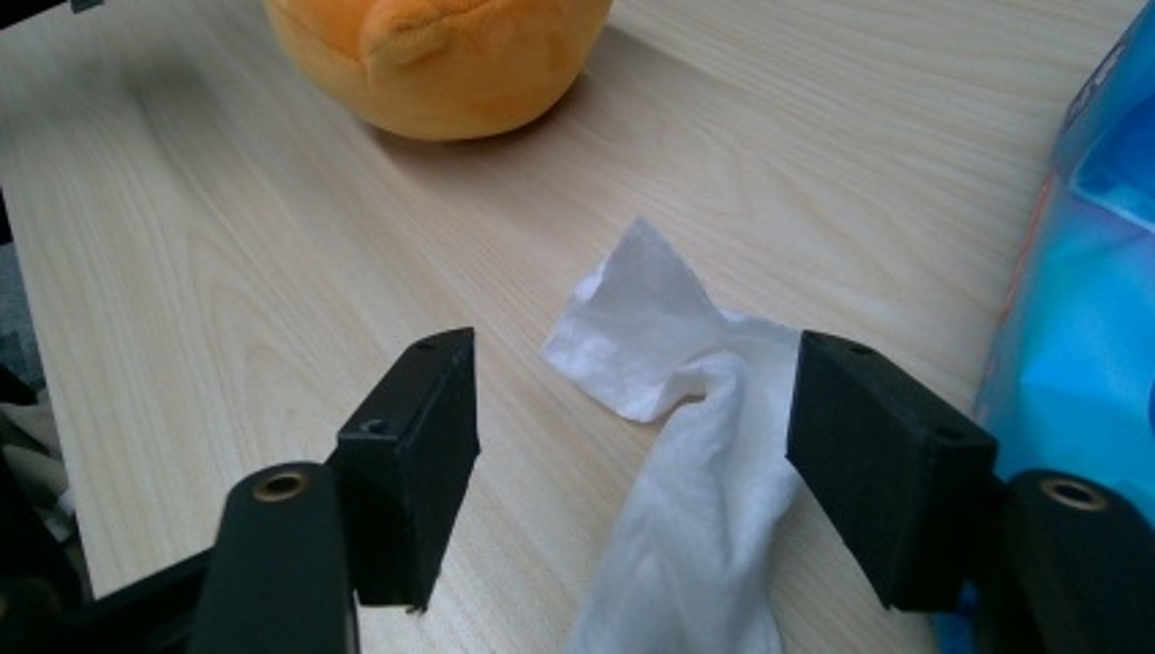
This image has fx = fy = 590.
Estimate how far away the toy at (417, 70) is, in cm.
22.3
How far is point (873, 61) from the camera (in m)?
0.248
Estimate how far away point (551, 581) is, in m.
0.151
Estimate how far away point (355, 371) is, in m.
0.200
